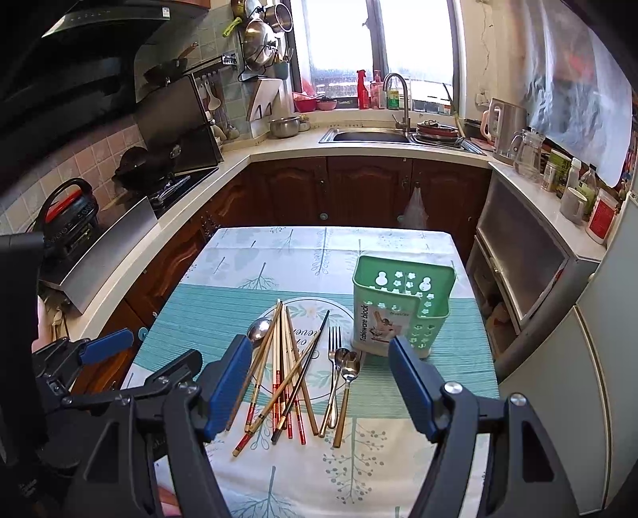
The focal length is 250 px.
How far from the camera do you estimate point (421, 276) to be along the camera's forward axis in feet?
1.024

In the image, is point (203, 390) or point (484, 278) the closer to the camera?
point (203, 390)

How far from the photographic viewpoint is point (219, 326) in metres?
0.431

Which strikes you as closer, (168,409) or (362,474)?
(168,409)

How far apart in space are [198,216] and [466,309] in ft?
2.592

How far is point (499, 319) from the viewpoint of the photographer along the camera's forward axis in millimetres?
848

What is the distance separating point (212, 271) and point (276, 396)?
1.187ft

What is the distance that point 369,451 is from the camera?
254 millimetres

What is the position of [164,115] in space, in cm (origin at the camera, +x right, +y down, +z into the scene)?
(-69.1, -70.5, 74.6)

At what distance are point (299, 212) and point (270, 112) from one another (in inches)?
25.66

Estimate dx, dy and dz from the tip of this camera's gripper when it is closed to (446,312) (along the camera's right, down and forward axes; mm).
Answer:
(165, 14, 160)

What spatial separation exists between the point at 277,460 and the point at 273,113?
5.016 ft

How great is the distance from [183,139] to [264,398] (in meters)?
1.062

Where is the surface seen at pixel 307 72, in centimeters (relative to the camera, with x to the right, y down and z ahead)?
(-8.5, -135.1, 121.5)

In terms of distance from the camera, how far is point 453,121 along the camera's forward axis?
1157mm

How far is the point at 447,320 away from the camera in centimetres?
39.7

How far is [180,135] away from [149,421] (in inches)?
45.18

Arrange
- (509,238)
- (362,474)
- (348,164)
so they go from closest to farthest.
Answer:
(362,474)
(509,238)
(348,164)

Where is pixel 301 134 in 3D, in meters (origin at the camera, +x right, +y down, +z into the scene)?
(-0.106, -0.782, 1.203)

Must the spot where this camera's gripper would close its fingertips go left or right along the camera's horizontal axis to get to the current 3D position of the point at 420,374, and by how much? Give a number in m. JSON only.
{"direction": "right", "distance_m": 0.039}

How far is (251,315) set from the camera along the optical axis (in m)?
0.447

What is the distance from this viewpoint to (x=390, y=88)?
112.4cm

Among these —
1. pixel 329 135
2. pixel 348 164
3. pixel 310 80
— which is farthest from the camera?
pixel 310 80

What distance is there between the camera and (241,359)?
4.11 inches

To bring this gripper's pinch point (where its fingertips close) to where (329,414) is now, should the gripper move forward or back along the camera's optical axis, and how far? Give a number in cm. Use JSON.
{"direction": "forward", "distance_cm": 17.0}

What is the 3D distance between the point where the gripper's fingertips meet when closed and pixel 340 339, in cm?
27.6

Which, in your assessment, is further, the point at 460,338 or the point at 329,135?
the point at 329,135
